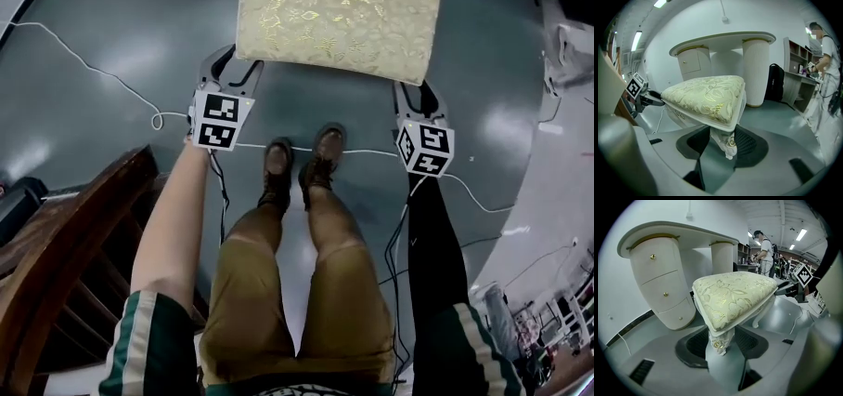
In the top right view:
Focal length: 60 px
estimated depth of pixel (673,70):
106 centimeters
